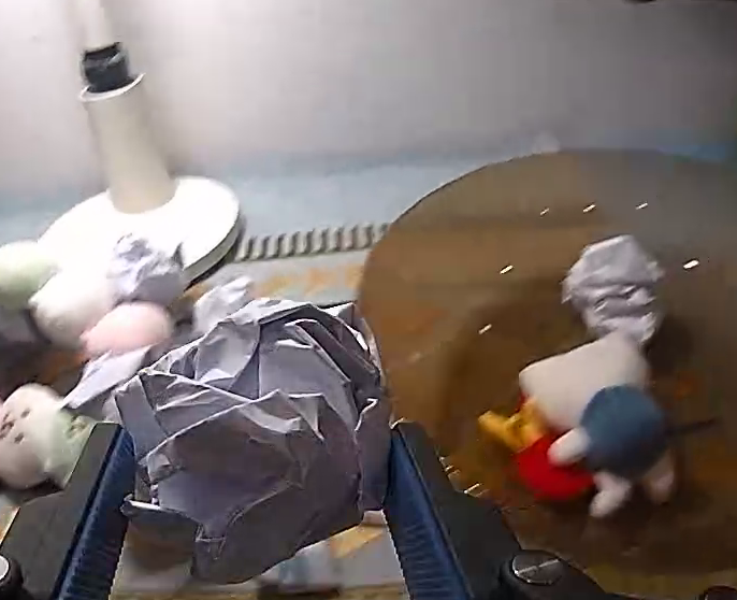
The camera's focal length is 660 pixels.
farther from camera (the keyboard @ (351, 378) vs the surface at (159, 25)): not in the image
crumpled paper ball pixel: (261, 434)
depth of the surface at (698, 205): 35.5 cm
the surface at (175, 18) z-depth: 45.9 cm
